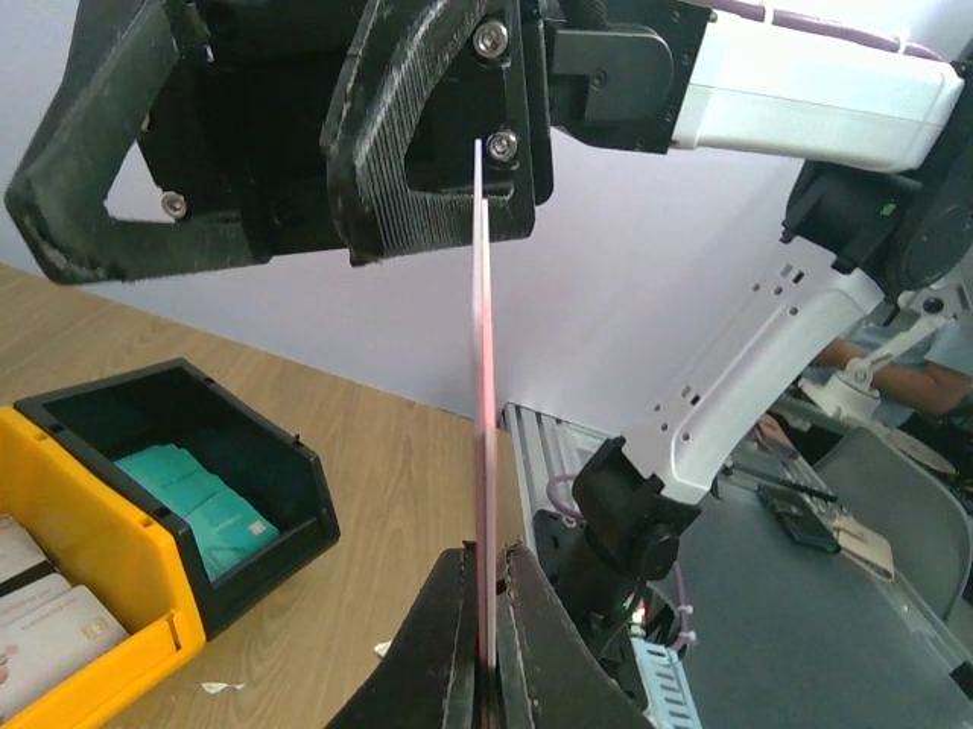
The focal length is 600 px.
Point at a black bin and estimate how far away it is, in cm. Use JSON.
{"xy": [110, 418], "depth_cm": 41.5}
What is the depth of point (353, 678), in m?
0.378
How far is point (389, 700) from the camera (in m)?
0.054
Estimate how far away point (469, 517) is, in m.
0.563
